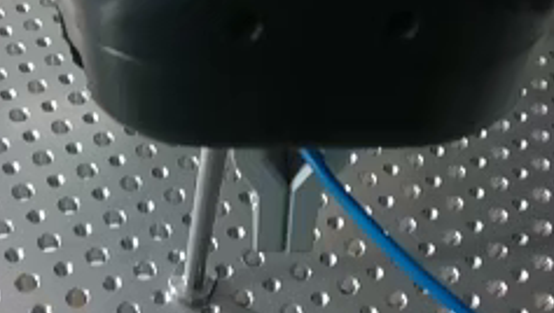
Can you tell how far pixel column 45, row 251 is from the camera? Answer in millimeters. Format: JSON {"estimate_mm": 279}
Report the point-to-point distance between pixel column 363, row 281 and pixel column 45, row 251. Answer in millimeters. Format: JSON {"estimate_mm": 130}
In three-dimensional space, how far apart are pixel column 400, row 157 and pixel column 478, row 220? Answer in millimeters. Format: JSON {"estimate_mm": 45}
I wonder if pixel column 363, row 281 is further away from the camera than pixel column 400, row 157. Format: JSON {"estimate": false}
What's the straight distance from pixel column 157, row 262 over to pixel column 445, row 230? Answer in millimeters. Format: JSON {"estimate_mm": 127}
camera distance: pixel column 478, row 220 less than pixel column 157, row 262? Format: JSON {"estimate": false}
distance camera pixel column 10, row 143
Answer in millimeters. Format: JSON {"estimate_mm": 306}
